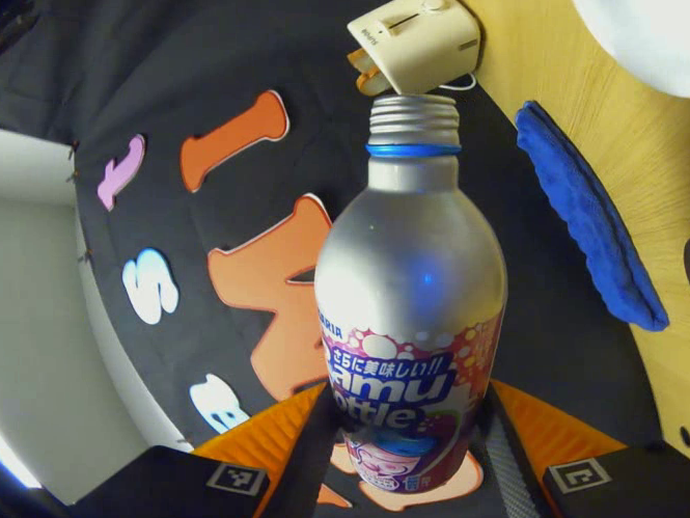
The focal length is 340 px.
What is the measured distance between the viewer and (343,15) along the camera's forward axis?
18.76 inches

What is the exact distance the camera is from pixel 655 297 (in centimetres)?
25.7

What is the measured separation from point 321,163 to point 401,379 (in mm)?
573

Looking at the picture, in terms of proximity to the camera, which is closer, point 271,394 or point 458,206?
point 458,206

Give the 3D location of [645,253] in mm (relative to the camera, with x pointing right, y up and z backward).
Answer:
(318, 3, -247)

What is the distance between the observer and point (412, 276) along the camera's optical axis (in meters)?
0.078

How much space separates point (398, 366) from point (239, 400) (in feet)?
2.411

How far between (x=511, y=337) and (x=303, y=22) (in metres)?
0.767

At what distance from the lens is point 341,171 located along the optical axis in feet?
1.939

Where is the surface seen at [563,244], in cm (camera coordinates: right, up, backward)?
(34.2, 2.4, -44.1)

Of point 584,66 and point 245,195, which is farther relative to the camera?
point 245,195

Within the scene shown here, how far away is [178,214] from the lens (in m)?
0.717

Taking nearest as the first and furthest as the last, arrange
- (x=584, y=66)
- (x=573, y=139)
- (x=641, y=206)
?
(x=584, y=66)
(x=641, y=206)
(x=573, y=139)

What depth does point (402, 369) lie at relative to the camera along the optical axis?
0.272 feet

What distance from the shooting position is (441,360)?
0.082m

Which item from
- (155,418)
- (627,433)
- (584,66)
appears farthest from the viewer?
(155,418)

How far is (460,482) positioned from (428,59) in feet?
2.731

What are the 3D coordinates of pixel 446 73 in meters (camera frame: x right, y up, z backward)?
(0.146, 0.329, -0.423)

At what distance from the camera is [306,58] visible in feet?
1.765

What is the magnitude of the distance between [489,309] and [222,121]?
72.1cm

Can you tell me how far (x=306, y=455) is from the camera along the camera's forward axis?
0.091 metres

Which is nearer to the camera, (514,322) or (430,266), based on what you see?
(430,266)

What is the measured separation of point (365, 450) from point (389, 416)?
0.030 metres
